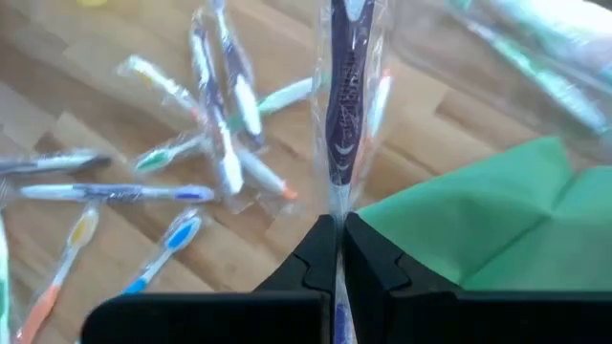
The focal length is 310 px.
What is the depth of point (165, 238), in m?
0.250
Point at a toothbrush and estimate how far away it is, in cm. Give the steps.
Location: (239, 72)
Opposite edges: (228, 75), (251, 70)
Size in pixels = sqrt((251 - 228)^2 + (75 - 70)^2) = 24 px
True size ≈ 2.1 cm
Depth = focal length * true size / size in pixels = 310 * 2.1 / 24 = 27.1 cm
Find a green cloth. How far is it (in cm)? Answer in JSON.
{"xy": [502, 224], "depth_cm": 20.6}
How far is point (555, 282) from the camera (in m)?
0.206
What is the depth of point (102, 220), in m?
0.259
